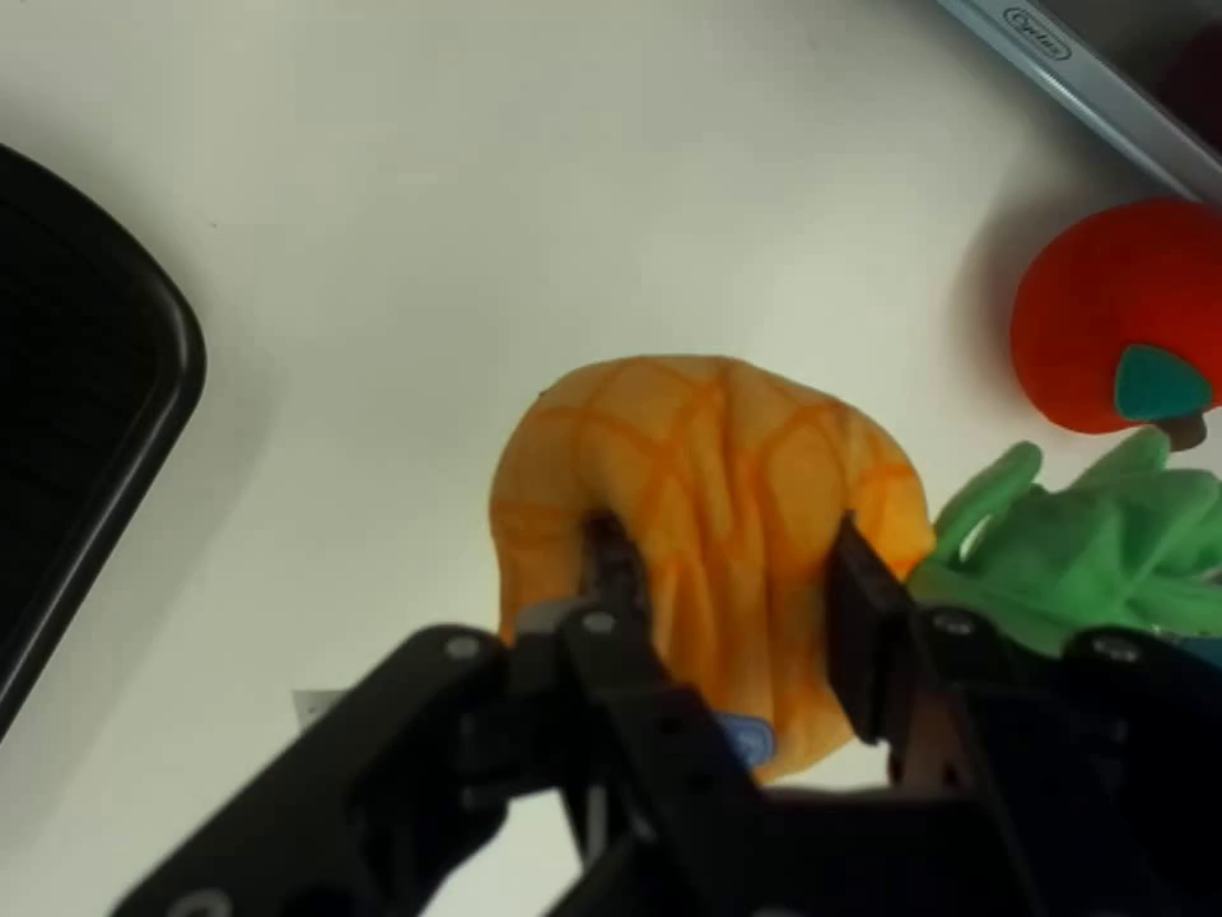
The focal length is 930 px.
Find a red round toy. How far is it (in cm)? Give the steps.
Pixel: (1139, 292)
Endpoints: (1121, 206), (1167, 416)
Size in pixels = √((1167 - 1121)² + (416 - 206)²) = 215 px
Actual size ≈ 7.2 cm
Depth = focal length × actual size / size in pixels = 930 × 7.2 / 215 = 31.1 cm
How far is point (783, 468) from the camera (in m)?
0.160
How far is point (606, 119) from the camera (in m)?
0.334
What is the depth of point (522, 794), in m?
0.122
